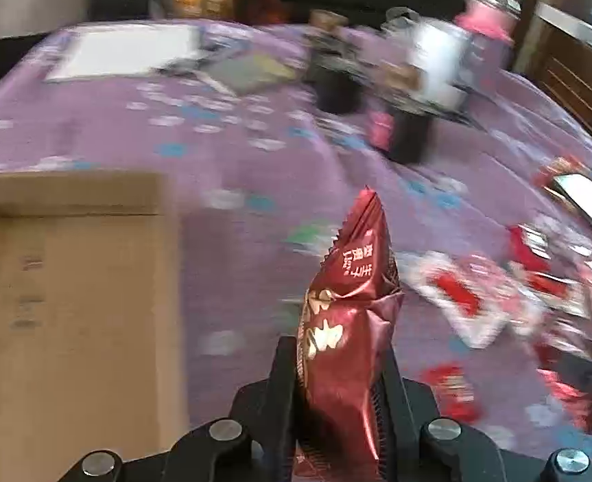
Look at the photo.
### I'd like the distance from the camera to the dark red snack packet at pixel column 350, row 337.
0.087 metres.

### I'd like the distance from the camera to the open cardboard box at pixel column 9, row 337.
0.207 metres.

### I'd like the distance from the camera to the purple flowered tablecloth at pixel column 243, row 174.
0.350 metres.

### I'd like the distance from the camera to point column 479, row 290.
0.276 metres.

